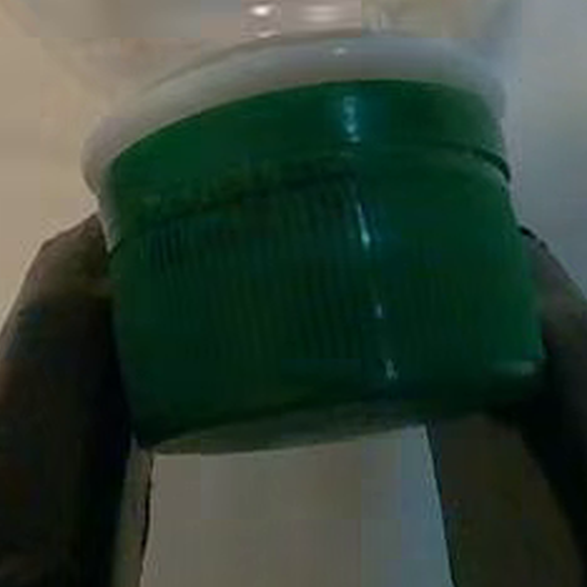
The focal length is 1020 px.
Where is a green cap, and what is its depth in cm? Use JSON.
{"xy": [319, 269], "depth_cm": 6.5}
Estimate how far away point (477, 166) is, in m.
0.071
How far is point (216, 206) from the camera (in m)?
0.068
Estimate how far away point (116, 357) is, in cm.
7.3
